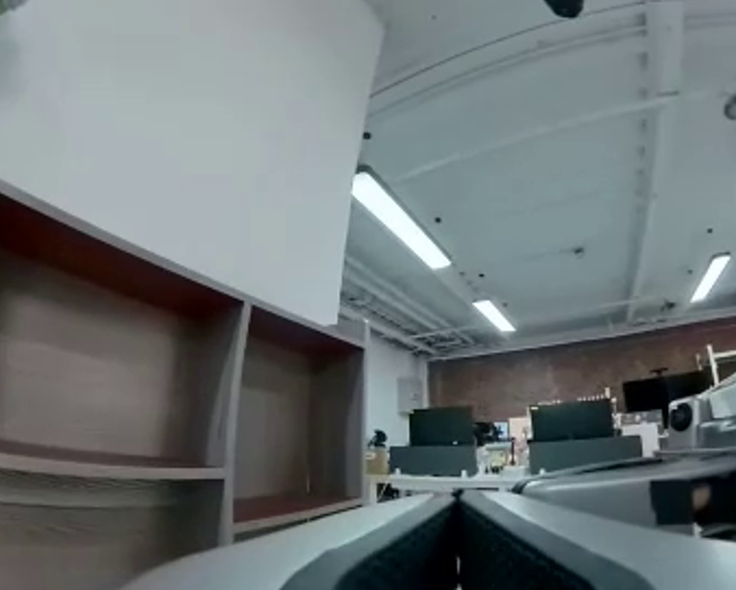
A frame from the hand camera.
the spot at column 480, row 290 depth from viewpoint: 13.1 ft
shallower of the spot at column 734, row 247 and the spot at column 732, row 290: The spot at column 734, row 247
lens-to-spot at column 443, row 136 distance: 6.8 ft
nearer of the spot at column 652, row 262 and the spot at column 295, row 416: The spot at column 295, row 416
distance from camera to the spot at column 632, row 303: 11.6 ft
